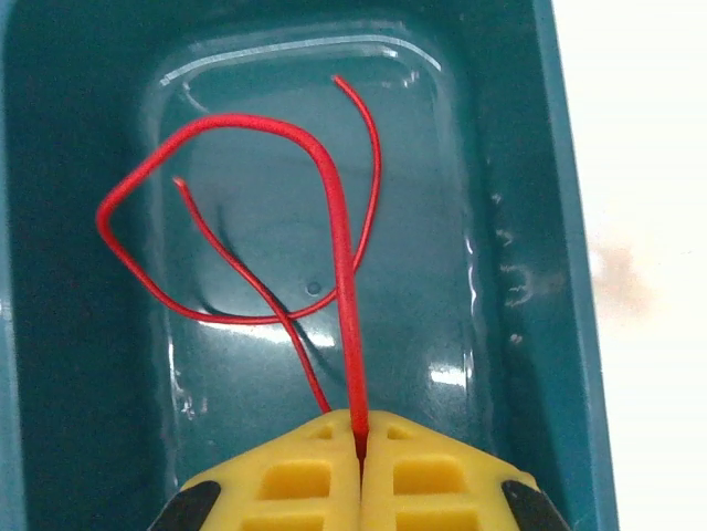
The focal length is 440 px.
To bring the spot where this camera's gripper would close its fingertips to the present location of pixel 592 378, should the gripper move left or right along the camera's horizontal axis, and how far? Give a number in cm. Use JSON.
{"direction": "right", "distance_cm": 6.3}

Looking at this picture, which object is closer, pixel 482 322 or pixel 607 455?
pixel 607 455

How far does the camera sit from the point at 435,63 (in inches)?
7.07

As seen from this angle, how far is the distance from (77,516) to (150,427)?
0.04 metres

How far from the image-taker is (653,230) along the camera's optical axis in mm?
177

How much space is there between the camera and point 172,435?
0.586 ft

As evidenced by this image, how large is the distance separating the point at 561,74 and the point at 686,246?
0.11 m

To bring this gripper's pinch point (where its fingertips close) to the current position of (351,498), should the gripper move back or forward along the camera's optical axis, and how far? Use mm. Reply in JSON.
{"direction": "back", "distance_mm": 33}

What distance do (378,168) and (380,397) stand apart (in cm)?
9.4

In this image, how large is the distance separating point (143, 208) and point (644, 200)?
0.686 ft

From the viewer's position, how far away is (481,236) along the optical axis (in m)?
0.17

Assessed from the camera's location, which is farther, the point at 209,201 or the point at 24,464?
the point at 209,201

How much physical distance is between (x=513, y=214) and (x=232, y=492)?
0.12 m

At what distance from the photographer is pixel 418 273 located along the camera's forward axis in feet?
0.59

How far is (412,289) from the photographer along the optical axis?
179mm

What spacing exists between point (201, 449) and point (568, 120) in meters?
0.18

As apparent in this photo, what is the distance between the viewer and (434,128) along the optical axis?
181 mm

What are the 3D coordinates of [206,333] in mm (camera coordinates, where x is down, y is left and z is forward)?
(27, 62, 182)

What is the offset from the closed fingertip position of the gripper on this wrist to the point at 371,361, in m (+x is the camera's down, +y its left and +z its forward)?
(0.002, -0.007, 0.085)

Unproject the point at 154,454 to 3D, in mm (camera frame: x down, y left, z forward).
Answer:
(74, 80, 173)

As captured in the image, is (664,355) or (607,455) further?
(664,355)

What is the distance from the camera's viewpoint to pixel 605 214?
0.18 metres

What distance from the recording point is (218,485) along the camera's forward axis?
6.3 centimetres

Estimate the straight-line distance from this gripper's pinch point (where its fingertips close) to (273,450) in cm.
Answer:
2.5

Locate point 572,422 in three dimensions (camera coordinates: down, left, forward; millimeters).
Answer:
(42, -61, 120)
